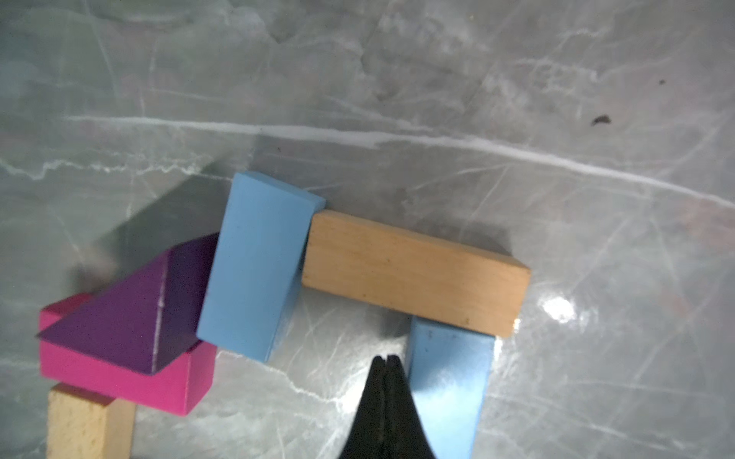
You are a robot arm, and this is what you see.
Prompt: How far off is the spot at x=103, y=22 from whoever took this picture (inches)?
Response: 3.8

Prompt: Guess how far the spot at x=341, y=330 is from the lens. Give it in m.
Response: 0.109

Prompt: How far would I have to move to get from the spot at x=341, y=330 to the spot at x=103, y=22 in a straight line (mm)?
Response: 143

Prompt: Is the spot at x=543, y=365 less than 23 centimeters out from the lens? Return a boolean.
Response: true

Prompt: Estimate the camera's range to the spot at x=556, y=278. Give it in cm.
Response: 10.0

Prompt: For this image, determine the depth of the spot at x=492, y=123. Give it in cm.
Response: 9.3

